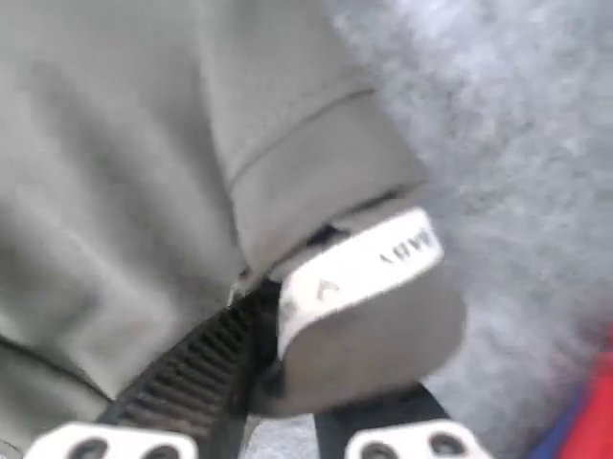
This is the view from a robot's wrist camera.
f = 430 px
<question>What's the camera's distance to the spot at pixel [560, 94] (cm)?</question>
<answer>9.7</answer>
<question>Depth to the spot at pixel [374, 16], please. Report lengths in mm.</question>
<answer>90</answer>
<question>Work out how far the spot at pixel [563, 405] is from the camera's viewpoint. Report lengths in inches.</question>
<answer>5.8</answer>
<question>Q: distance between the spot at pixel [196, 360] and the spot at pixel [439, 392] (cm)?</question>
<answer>8.9</answer>
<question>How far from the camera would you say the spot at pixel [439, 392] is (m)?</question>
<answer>0.148</answer>
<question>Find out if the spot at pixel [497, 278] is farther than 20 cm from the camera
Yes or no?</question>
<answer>no</answer>
